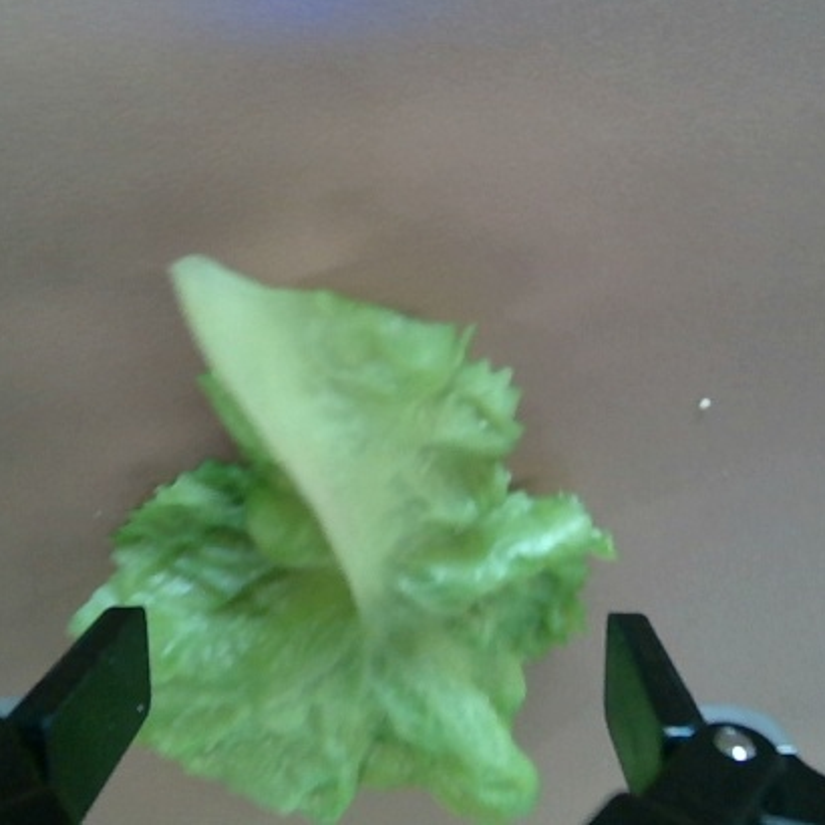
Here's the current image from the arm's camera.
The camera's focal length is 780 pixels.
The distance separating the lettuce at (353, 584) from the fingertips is 28 millimeters.
